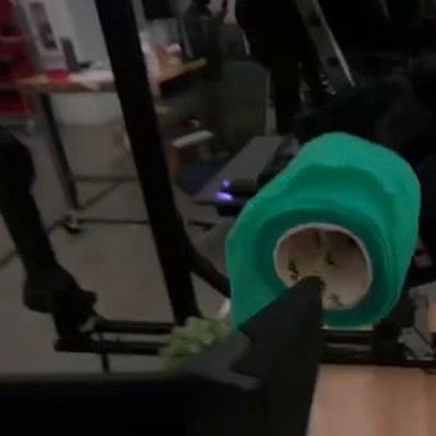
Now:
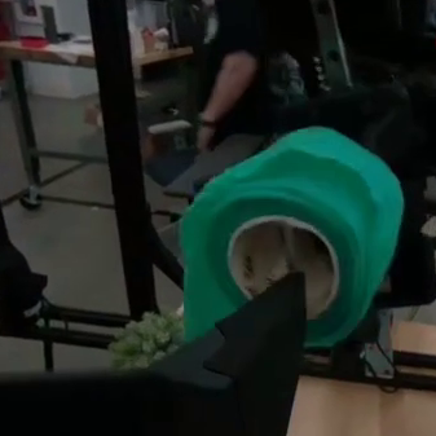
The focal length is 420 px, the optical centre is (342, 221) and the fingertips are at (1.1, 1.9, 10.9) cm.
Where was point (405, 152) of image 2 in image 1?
[414, 133]
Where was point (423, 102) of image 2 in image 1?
[425, 83]
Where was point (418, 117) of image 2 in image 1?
[423, 98]
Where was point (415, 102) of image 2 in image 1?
[417, 87]
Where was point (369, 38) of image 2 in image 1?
[362, 32]
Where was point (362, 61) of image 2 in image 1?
[362, 56]
